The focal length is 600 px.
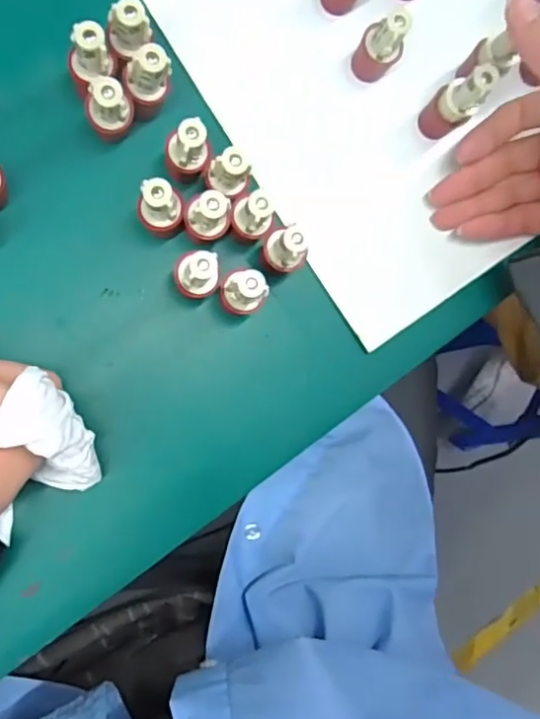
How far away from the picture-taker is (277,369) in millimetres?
336

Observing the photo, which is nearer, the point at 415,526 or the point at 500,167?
the point at 500,167

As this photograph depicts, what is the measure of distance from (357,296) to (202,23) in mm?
176

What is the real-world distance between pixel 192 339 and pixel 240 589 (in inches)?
7.24

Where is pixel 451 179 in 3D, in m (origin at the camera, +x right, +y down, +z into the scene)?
(0.103, -0.102, 0.358)

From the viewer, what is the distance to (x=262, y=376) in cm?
33.6

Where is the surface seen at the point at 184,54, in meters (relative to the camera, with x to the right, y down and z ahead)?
(-0.049, -0.170, 0.340)

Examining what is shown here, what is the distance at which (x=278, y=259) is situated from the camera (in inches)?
12.47

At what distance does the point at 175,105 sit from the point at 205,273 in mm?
107

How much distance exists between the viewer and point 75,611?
0.310m

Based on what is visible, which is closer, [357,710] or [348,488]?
[357,710]

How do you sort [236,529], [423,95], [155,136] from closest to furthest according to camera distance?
1. [155,136]
2. [423,95]
3. [236,529]

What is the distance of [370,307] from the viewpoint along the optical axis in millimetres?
350

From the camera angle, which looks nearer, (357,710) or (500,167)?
(357,710)

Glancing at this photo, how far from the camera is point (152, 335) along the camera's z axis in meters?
0.326

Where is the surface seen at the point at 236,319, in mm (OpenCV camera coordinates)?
(-19, -22, 333)

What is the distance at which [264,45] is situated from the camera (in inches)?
13.92

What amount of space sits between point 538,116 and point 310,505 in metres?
0.274

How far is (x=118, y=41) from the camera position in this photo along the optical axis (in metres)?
0.306

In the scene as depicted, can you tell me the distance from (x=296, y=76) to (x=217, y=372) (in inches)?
7.05

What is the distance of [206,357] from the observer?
333mm

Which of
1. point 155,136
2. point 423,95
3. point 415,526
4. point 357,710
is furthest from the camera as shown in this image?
point 415,526
